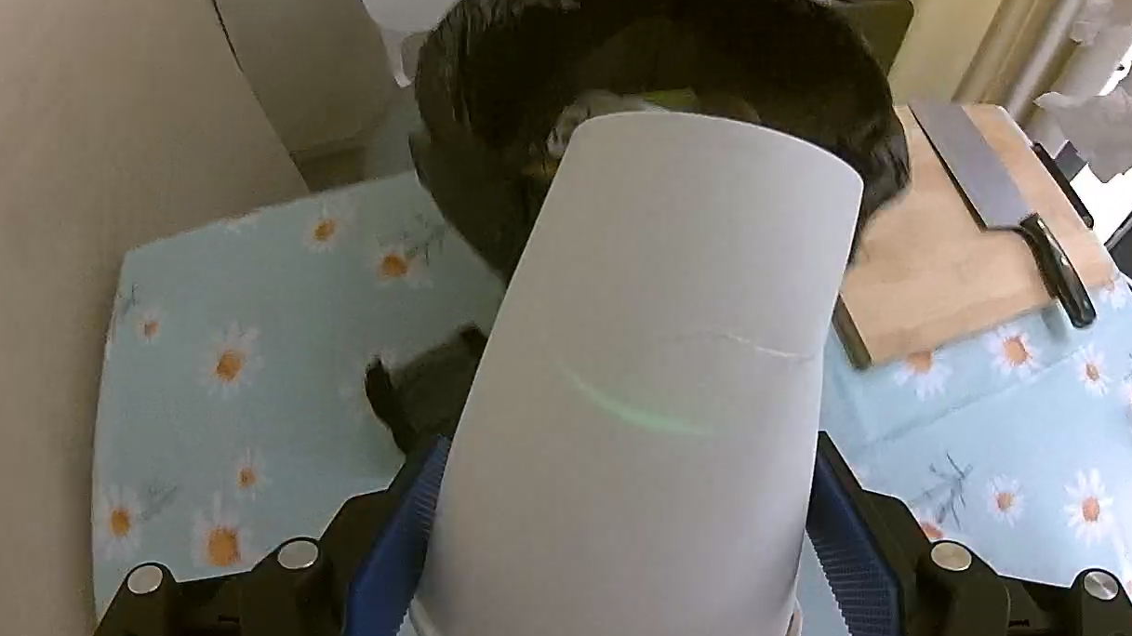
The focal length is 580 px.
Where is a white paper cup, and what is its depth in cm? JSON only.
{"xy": [652, 378], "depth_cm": 7.2}
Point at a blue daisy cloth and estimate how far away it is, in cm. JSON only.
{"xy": [233, 360], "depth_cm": 34.9}
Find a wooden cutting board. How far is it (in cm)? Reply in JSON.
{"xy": [950, 248], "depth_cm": 42.5}
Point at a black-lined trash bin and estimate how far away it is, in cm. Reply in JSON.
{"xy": [475, 62], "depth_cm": 30.3}
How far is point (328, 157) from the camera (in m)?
1.43
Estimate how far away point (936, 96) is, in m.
0.98
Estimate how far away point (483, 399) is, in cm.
8.4
